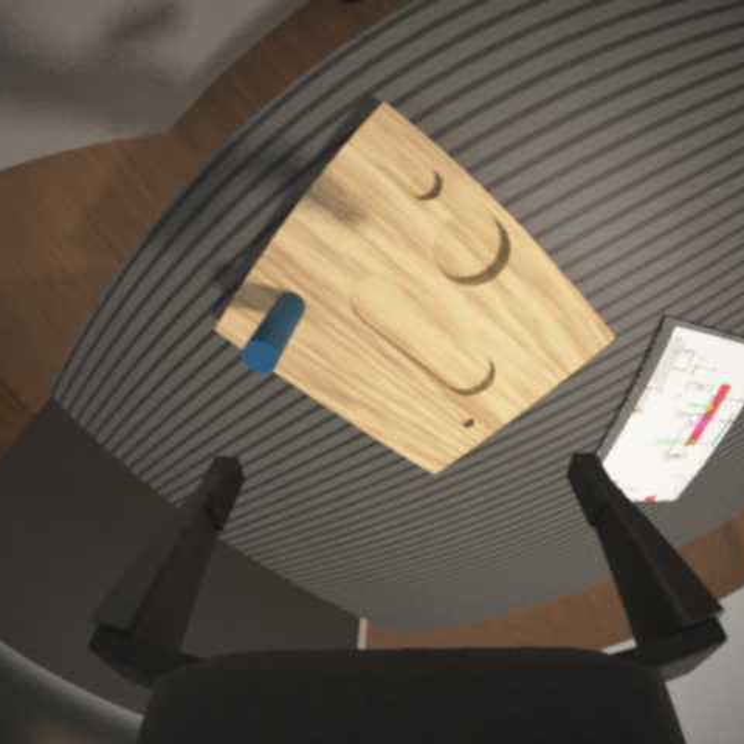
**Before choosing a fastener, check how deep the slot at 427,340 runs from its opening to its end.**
about 0.7 cm

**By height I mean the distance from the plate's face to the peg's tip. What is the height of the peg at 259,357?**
about 6.0 cm

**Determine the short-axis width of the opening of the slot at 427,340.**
about 3.7 cm

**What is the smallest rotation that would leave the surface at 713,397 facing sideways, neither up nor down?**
about 90 degrees

